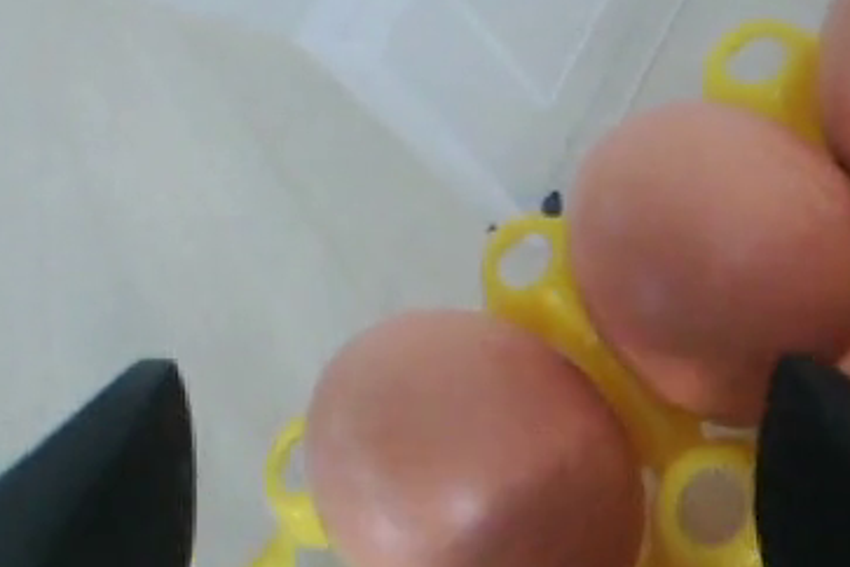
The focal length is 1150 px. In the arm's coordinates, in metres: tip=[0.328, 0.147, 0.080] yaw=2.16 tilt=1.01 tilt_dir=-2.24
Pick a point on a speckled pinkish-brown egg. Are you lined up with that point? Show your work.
Speckled pinkish-brown egg: at (474, 472)
Going straight down, the gripper lands at: (598, 529)
Error right in the picture ≈ -0.013 m
Error up in the picture ≈ 0.006 m
Picture right, in the arm's axes = (cos(yaw), sin(yaw)) = (cos(2.16), sin(2.16)) = (-0.556, 0.831)
Picture up, in the arm's axes = (-sin(yaw), cos(yaw)) = (-0.831, -0.556)
Move = error right × picture right + error up × picture up = -0.013 × (-0.556, 0.831) + 0.006 × (-0.831, -0.556) = (0.002, -0.014) m
Target = tip + move = (0.328, 0.147) + (0.002, -0.014) = (0.330, 0.133) m
Distance to move = √(0.002² + (-0.014)²) = 0.014 m
Lined up (within 0.02 m)? 0.014 < 0.02, so yes
